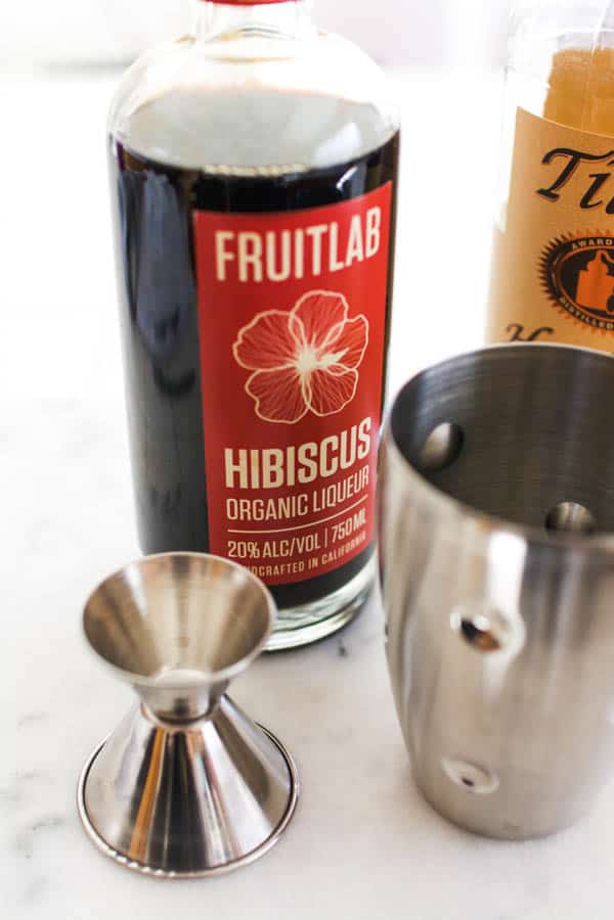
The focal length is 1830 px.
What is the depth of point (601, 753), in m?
0.492
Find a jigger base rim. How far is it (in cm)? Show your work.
Position in the image: (195, 872)
Opposite edges: (87, 835), (292, 817)
Size in the image = sqrt((292 - 87)^2 + (835 - 817)^2) = 206 px
Physical size ≈ 5.7 cm
Depth = focal length * physical size / size in the image = 1830 * 5.7 / 206 = 50.6 cm
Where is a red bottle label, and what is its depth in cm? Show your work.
Position in the image: (293, 382)
Opposite edges: (287, 582), (299, 211)
Size in the image = sqrt((299 - 287)^2 + (582 - 211)^2) = 371 px
Physical size ≈ 10.8 cm
Depth = focal length * physical size / size in the image = 1830 * 10.8 / 371 = 53.3 cm
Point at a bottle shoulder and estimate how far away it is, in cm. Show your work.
Position in the image: (254, 102)
Opposite edges: (113, 104), (395, 102)
Size in the image = sqrt((395 - 113)^2 + (104 - 102)^2) = 282 px
Physical size ≈ 8.2 cm
Depth = focal length * physical size / size in the image = 1830 * 8.2 / 282 = 53.2 cm
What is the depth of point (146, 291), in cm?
52.7
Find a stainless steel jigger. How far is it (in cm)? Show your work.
Position in the image: (182, 722)
Opposite edges: (176, 553), (191, 875)
Size in the image = sqrt((191 - 176)^2 + (875 - 553)^2) = 322 px
Physical size ≈ 9.0 cm
Depth = focal length * physical size / size in the image = 1830 * 9.0 / 322 = 51.1 cm
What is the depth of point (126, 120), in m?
0.529
